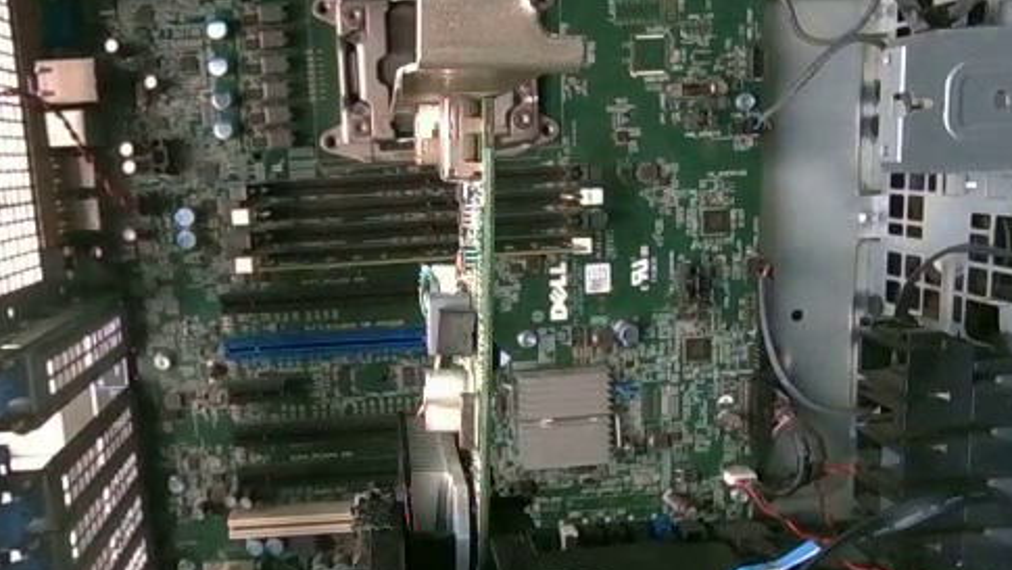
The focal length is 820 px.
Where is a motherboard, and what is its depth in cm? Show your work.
Pixel: (305, 289)
Edges: (125, 223), (757, 197)
Size in pixels = sqrt((757 - 125)**2 + (223 - 197)**2) = 633 px
Physical size ~ 28.0 cm
Distance = focal length * physical size / size in pixels = 820 * 28.0 / 633 = 36.3 cm
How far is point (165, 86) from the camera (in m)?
0.351
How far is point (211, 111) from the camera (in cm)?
35.3
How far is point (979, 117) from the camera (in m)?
0.281
